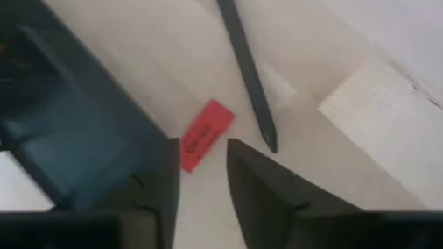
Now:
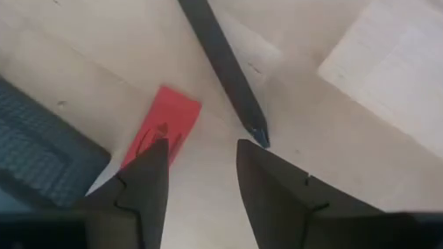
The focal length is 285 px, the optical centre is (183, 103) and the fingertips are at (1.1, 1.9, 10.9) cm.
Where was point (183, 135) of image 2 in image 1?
[219, 134]
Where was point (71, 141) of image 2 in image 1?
[146, 123]
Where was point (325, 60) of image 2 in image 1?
[323, 100]
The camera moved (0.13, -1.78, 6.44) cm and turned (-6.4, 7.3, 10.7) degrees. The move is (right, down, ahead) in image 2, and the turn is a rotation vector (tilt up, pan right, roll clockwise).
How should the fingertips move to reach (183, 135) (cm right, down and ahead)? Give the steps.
Same point in image 1: (219, 134)
Lens distortion: small
Without the rotation = (219, 134) rotated by (6.4, -7.3, -10.7) degrees = (185, 98)
Shift in y = 98 - 135 = -37 px
Pixels from centre = 98 - 103 = -5 px
Depth = (focal length * move down - pixels from centre * move ahead) / shift = (285 * (-1.78) - (-5) * 6.44) / (-37) = (-507.3 - (-32.2)) / (-37) = -475.1 / (-37) = 12.8 cm
Right of the camera = (x - centre x) * depth / focal length = (183 - 183) * 12.8 / 285 = 0.0 cm
Down from the camera = (y - centre y) * depth / focal length = (135 - 103) * 12.8 / 285 = 1.4 cm
From the fingertips = (right, down, depth) - fingertips = (0.0, 1.4, 12.8) - (1.1, 1.9, 10.9) = (-1.1, -0.5, 1.9) cm
If I closed now, would that point be between the fingertips? no
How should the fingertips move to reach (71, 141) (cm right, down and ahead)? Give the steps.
Same point in image 1: (146, 123)
Lens distortion: small
Without the rotation = (146, 123) rotated by (6.4, -7.3, -10.7) degrees = (110, 101)
Shift in y = 101 - 141 = -40 px
Pixels from centre = 101 - 103 = -2 px
Depth = (focal length * move down - pixels from centre * move ahead) / shift = (285 * (-1.78) - (-2) * 6.44) / (-40) = (-507.3 - (-12.88)) / (-40) = -494.42 / (-40) = 12.4 cm
Right of the camera = (x - centre x) * depth / focal length = (71 - 183) * 12.4 / 285 = -4.9 cm
Down from the camera = (y - centre y) * depth / focal length = (141 - 103) * 12.4 / 285 = 1.7 cm
From the fingertips = (right, down, depth) - fingertips = (-4.9, 1.7, 12.4) - (1.1, 1.9, 10.9) = (-6.0, -0.2, 1.5) cm
If I closed now, would that point be between the fingertips? no
